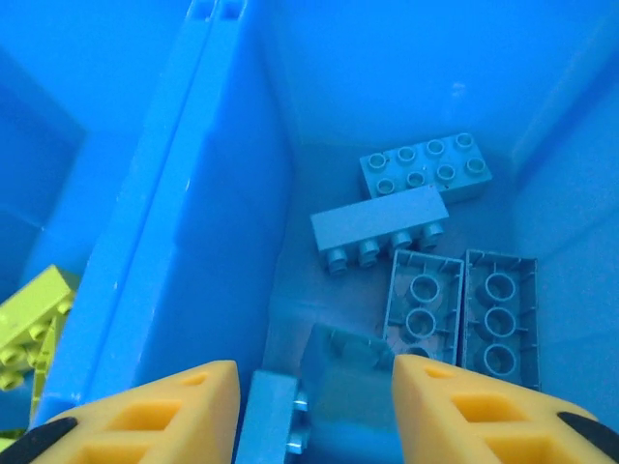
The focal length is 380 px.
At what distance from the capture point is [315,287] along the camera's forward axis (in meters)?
0.200

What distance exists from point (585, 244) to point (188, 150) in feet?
0.476

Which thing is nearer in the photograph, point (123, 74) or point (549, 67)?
point (549, 67)

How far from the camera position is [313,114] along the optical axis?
20.6 cm

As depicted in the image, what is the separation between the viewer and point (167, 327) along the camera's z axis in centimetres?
9.6

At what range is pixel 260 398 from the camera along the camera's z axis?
15.0cm

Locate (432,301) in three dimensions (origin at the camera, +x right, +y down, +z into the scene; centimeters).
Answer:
(5.5, 3.1, 17.1)

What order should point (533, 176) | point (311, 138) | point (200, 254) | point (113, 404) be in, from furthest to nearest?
point (311, 138) > point (533, 176) > point (200, 254) > point (113, 404)

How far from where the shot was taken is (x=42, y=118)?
0.226m

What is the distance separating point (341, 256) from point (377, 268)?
1.26 inches

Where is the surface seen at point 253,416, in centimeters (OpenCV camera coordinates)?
(-2.2, 7.2, 14.8)

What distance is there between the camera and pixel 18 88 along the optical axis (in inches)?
8.26

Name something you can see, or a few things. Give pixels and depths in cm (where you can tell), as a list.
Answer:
- divider wall (185, 193): 10.3 cm
- blurred light blue brick (358, 371)

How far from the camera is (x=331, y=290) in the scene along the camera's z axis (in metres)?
0.199

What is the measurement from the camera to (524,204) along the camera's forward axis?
19.4 centimetres

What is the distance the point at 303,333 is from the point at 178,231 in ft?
0.359

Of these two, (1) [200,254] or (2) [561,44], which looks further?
(2) [561,44]

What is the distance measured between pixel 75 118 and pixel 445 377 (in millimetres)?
266
